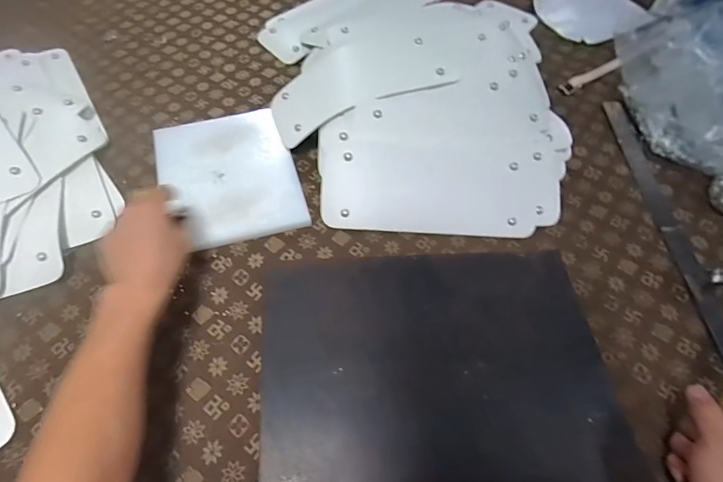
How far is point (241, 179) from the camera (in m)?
0.583
